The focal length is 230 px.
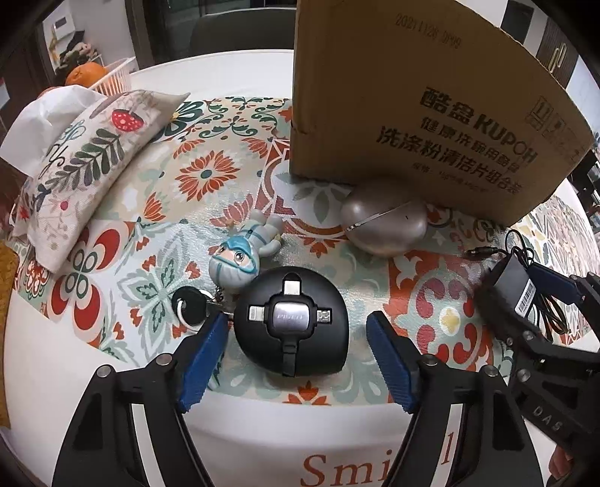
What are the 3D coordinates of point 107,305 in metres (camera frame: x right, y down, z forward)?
(-0.129, 0.034, 0.114)

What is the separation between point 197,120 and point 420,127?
0.218 m

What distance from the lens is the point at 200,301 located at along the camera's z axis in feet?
0.372

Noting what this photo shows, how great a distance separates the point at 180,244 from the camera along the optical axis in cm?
13.6

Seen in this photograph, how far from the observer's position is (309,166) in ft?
0.486

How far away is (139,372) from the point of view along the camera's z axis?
0.062m

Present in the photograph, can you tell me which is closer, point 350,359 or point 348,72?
point 348,72

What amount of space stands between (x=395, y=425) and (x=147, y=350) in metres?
0.149

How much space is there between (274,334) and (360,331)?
0.053 metres

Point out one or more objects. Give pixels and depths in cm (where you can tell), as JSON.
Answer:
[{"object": "patterned mat", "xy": [210, 157], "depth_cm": 17.3}, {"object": "black key", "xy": [189, 305], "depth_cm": 11.3}, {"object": "round black cable reel", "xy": [291, 325]}, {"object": "silver egg-shaped case", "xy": [384, 227], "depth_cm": 12.0}, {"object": "tissue pouch", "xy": [86, 161]}, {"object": "worktop", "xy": [240, 423], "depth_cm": 9.4}]

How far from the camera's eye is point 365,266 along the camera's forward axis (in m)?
0.136

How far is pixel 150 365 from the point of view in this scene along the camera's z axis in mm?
64

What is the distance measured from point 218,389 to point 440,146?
187 mm

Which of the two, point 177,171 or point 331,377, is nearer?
point 331,377

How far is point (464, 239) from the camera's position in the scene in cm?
15.1

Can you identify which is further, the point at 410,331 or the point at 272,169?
the point at 272,169

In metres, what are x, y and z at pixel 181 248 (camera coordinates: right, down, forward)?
(-0.075, -0.004, 0.135)

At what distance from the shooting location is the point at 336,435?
0.093m
